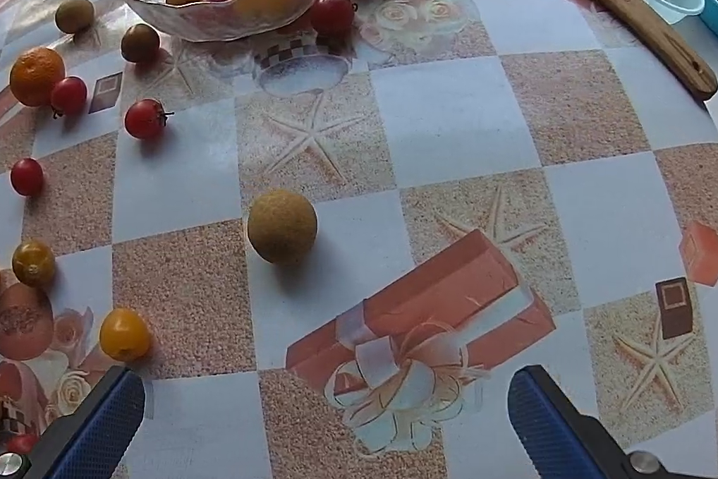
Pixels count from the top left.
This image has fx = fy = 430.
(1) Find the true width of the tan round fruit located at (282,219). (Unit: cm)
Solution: roughly 2.6 cm
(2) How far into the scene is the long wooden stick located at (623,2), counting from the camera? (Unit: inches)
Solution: 6.9 in.
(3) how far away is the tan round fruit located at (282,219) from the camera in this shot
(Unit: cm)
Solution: 15.5 cm.
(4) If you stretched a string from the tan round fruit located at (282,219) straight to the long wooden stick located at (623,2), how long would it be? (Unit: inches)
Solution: About 9.1 in.
